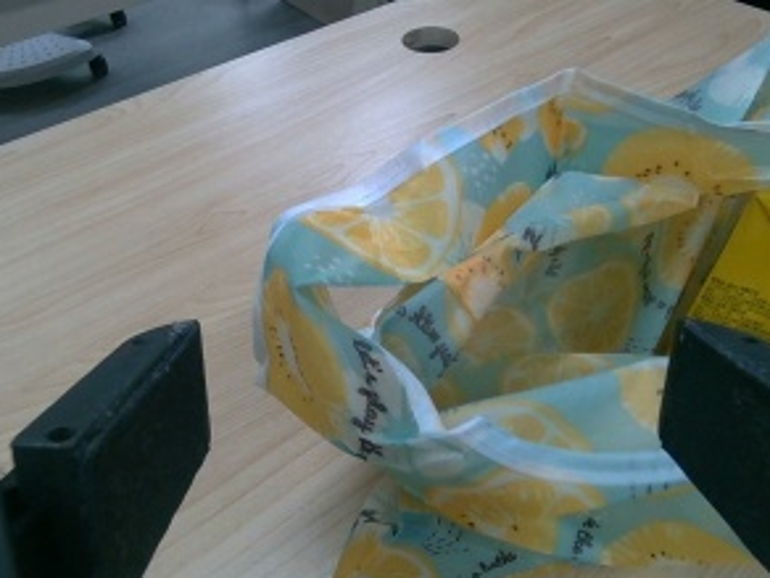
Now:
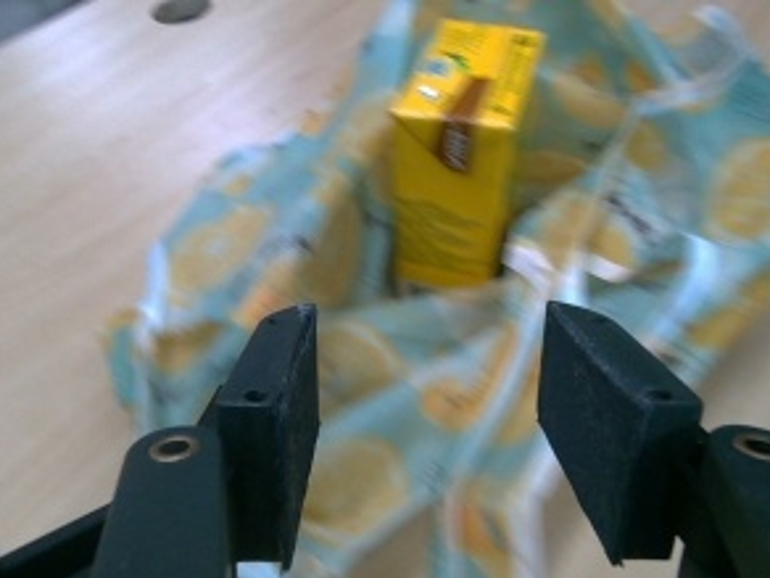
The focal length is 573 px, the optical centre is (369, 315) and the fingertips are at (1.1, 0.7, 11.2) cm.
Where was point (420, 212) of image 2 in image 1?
[733, 296]
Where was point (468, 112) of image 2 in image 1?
out of view
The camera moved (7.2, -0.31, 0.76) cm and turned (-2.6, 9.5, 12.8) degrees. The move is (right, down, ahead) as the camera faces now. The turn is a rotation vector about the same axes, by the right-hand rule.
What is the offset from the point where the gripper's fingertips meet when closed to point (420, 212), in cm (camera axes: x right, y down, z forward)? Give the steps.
In image 1: (733, 296)
Lens distortion: small
Corrected for the turn = (733, 296) rotated by (2.6, -9.5, -12.8) degrees = (599, 209)
Shift in x = 599 - 420 = 179 px
Pixels from centre = 599 - 369 = 230 px
Depth = (focal length · move right - pixels from centre · move ahead) / shift = (573 · 7.2 - 230 · 0.76) / 179 = (4125.6 - 174.8) / 179 = 3950.8 / 179 = 22.1 cm
Right of the camera = (x - centre x) · depth / focal length = (420 - 369) · 22.1 / 573 = 2.0 cm
Down from the camera = (y - centre y) · depth / focal length = (212 - 315) · 22.1 / 573 = -4.0 cm
Offset = (right, down, depth) - fingertips = (2.0, -4.0, 22.1) - (1.1, 0.7, 11.2) = (0.9, -4.7, 10.9) cm
Is that point where the fingertips would close? no
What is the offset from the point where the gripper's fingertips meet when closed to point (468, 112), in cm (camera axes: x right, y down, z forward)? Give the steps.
In image 1: out of view, so can't triangulate
Depth by eye ≈ 18.3 cm
Right of the camera = (x - centre x) · depth / focal length = (468 - 369) · 18.3 / 573 = 3.2 cm
Down from the camera = (y - centre y) · depth / focal length = (112 - 315) · 18.3 / 573 = -6.5 cm
Offset = (right, down, depth) - fingertips = (3.2, -6.5, 18.3) - (1.1, 0.7, 11.2) = (2.1, -7.2, 7.1) cm
Is that point where the fingertips would close? no
